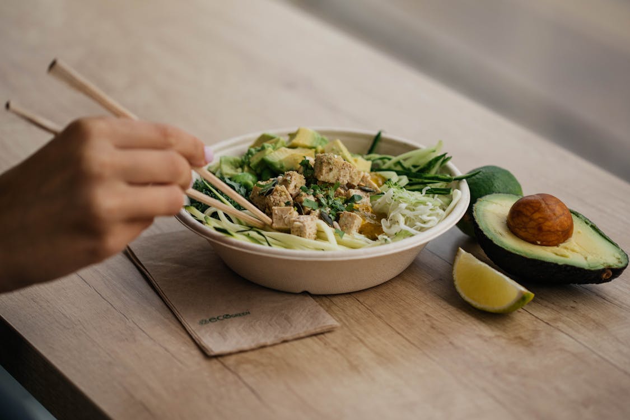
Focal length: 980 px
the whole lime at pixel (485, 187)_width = 1.8 inches
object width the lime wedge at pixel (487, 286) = 1.2 inches
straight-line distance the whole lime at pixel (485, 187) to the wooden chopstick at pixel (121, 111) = 11.9 inches
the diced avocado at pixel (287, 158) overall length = 1.5 inches
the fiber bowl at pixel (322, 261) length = 7.7 inches
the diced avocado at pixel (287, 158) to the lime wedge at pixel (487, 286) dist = 7.4 inches
